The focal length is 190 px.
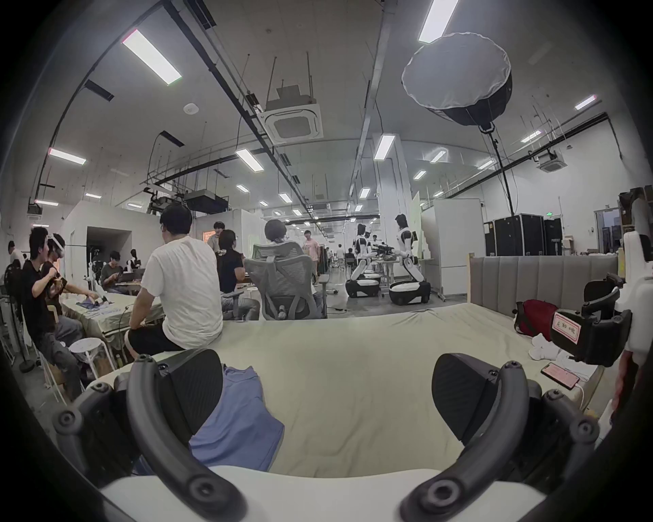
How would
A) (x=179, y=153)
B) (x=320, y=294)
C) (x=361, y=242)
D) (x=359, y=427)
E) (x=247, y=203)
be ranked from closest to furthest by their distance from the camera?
1. (x=359, y=427)
2. (x=320, y=294)
3. (x=361, y=242)
4. (x=179, y=153)
5. (x=247, y=203)

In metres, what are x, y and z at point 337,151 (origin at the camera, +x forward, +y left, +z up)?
(6.444, -0.396, 4.088)

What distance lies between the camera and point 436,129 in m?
4.861

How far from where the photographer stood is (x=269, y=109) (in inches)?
95.10

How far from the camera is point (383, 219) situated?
608.2 cm

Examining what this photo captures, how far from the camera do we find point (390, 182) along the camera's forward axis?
5.933 meters

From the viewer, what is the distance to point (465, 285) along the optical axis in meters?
2.888

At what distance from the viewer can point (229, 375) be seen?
593 millimetres

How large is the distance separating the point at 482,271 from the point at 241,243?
7065 millimetres

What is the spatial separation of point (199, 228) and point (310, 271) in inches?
301.69

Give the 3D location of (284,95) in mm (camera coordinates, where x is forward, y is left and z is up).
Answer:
(3432, 1004, 3983)

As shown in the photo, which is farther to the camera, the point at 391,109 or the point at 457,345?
the point at 391,109

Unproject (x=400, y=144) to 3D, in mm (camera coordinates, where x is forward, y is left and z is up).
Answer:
(5648, -2565, 4091)

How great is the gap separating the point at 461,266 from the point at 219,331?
3.586 metres

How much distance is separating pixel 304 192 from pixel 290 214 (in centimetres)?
129.1

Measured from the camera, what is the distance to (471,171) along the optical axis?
20.767 feet

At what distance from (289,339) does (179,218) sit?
92.5 centimetres

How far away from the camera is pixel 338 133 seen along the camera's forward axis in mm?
5470

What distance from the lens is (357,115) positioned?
14.805 ft

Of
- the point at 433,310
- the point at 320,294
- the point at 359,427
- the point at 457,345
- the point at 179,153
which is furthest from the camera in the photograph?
the point at 179,153

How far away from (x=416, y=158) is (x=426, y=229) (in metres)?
4.426

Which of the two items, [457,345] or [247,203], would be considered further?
[247,203]
